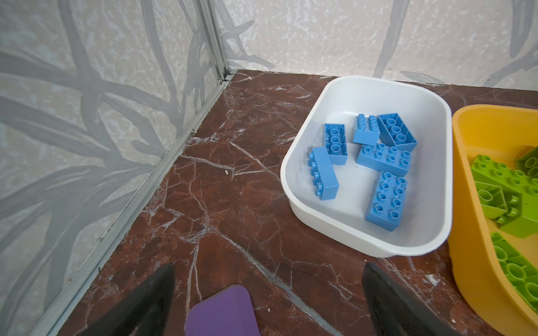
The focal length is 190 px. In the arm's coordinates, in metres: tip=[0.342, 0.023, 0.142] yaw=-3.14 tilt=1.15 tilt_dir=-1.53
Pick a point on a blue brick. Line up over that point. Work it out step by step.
Blue brick: pixel (326, 182)
Where the gripper would land: (278, 305)
Gap right in the picture: about 0.066 m
Gap up in the picture: about 0.115 m
Picture right, in the arm's axes = (cos(yaw), sin(yaw)) = (cos(-3.14), sin(-3.14)) = (-1.000, -0.002)
Picture up, in the arm's axes = (-sin(yaw), cos(yaw)) = (0.002, -1.000)
Move = gap right * picture right + gap up * picture up = 0.066 * (-1.000, -0.002) + 0.115 * (0.002, -1.000) = (-0.066, -0.115) m
New position = tip + move = (0.342, 0.023) + (-0.066, -0.115) = (0.276, -0.092) m
Distance to move = sqrt((-0.066)^2 + (-0.115)^2) = 0.133 m
Already lined up (within 0.02 m)? 0.133 >= 0.02, so no
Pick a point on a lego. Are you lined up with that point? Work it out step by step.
Lego: pixel (382, 158)
Where the gripper would land: (278, 305)
Gap right in the picture: about 0.153 m
Gap up in the picture: about 0.156 m
Picture right, in the arm's axes = (cos(yaw), sin(yaw)) = (cos(-3.14), sin(-3.14)) = (-1.000, -0.002)
Picture up, in the arm's axes = (-sin(yaw), cos(yaw)) = (0.002, -1.000)
Move = gap right * picture right + gap up * picture up = 0.153 * (-1.000, -0.002) + 0.156 * (0.002, -1.000) = (-0.153, -0.156) m
New position = tip + move = (0.342, 0.023) + (-0.153, -0.156) = (0.189, -0.133) m
Distance to move = sqrt((-0.153)^2 + (-0.156)^2) = 0.219 m
Lined up (within 0.02 m)? 0.219 >= 0.02, so no
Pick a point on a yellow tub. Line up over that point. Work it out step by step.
Yellow tub: pixel (488, 130)
Where the gripper would land: (278, 305)
Gap right in the picture: about 0.293 m
Gap up in the picture: about 0.176 m
Picture right, in the arm's axes = (cos(yaw), sin(yaw)) = (cos(-3.14), sin(-3.14)) = (-1.000, -0.002)
Picture up, in the arm's axes = (-sin(yaw), cos(yaw)) = (0.002, -1.000)
Move = gap right * picture right + gap up * picture up = 0.293 * (-1.000, -0.002) + 0.176 * (0.002, -1.000) = (-0.293, -0.177) m
New position = tip + move = (0.342, 0.023) + (-0.293, -0.177) = (0.049, -0.154) m
Distance to move = sqrt((-0.293)^2 + (-0.177)^2) = 0.342 m
Already lined up (within 0.02 m)? 0.342 >= 0.02, so no
